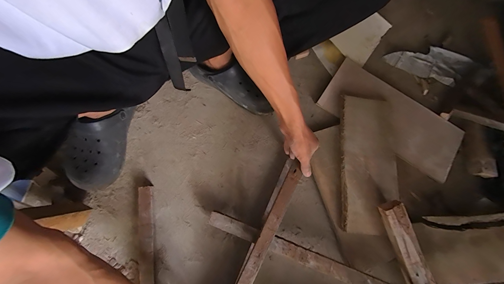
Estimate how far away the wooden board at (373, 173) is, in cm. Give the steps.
Edge pixels: (369, 99), (369, 235)
True span ≈ 35.6 cm
Span in the image = 235 - 99 = 136 px
Focal length ≈ 220 px
Depth = focal length * true span / span in the image = 220 * 35.6 / 136 = 57.6 cm
